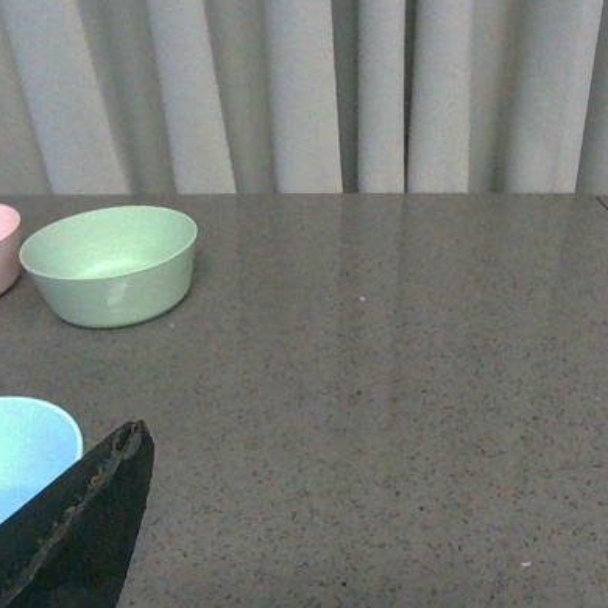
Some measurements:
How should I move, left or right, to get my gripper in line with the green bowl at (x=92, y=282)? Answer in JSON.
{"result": "left"}
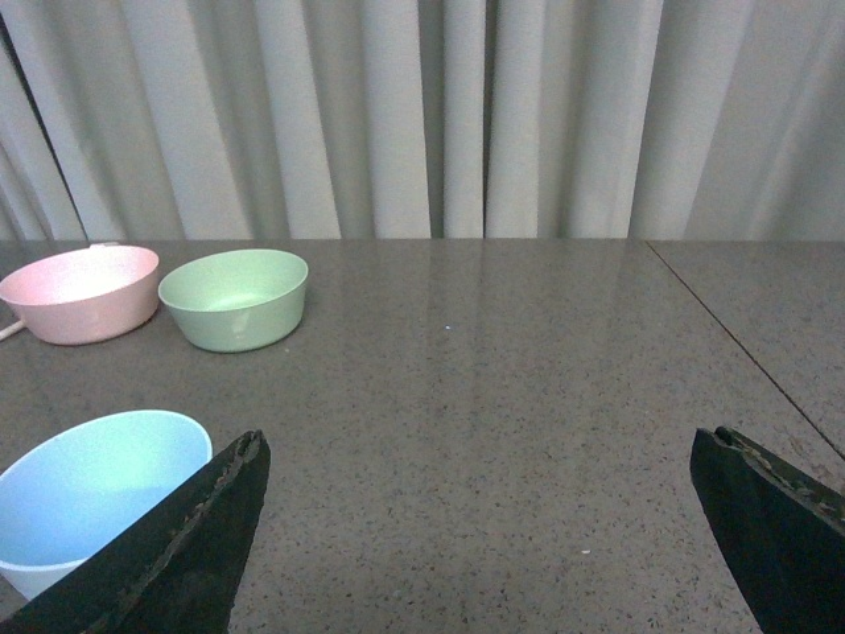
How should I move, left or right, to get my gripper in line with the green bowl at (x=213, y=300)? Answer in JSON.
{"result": "left"}
